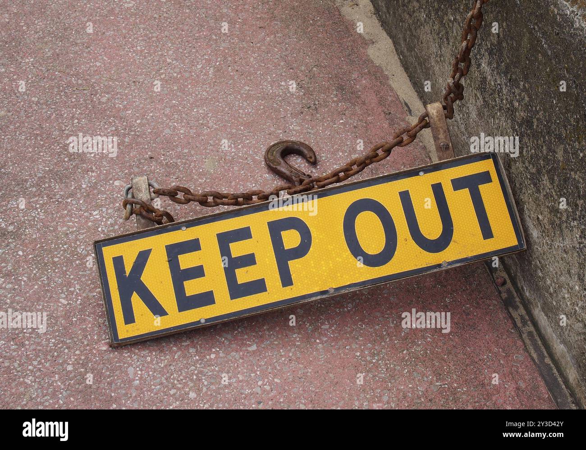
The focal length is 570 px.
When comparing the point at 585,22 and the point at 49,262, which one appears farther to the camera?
the point at 49,262

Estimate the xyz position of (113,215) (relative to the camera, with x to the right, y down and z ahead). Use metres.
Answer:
(-0.93, -0.05, 2.92)

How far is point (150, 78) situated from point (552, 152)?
2390 mm

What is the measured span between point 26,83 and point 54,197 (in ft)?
3.14

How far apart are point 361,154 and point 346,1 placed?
4.90ft

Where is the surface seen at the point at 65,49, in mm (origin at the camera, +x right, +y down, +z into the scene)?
(-1472, -1133, 3658)

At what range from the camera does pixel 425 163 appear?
314cm

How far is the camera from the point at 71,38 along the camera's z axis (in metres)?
3.72

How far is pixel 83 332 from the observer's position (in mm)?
2551

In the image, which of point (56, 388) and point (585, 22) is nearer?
point (585, 22)

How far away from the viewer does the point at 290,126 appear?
3.28 metres

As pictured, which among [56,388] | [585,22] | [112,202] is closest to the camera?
[585,22]

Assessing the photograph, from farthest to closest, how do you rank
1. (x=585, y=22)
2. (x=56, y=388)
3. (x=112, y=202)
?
(x=112, y=202)
(x=56, y=388)
(x=585, y=22)

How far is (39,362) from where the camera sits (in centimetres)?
246

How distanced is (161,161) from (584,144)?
2092 mm

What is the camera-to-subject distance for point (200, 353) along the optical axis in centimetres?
249

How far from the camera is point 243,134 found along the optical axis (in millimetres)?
3250

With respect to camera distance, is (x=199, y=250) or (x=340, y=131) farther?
(x=340, y=131)

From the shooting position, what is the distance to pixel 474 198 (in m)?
2.47

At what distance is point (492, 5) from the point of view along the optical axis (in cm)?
246

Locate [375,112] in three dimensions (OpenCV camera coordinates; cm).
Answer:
(49, -66, 334)

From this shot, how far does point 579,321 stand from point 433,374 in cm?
61

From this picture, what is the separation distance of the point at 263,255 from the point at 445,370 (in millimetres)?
919
